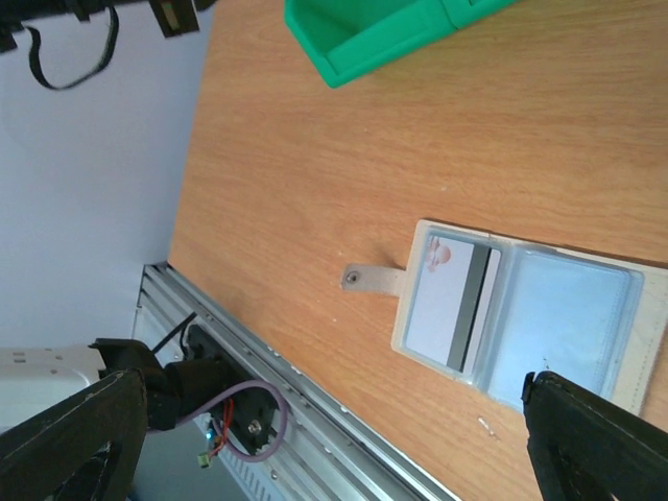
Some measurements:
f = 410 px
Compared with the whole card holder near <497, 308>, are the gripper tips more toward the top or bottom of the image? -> Bottom.
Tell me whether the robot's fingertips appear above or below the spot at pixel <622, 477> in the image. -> Above.
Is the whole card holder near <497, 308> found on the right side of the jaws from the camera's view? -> Yes.
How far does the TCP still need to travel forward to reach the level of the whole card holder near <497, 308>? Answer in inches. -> 5.7
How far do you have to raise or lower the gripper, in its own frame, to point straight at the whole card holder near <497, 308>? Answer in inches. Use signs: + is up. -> -2.9
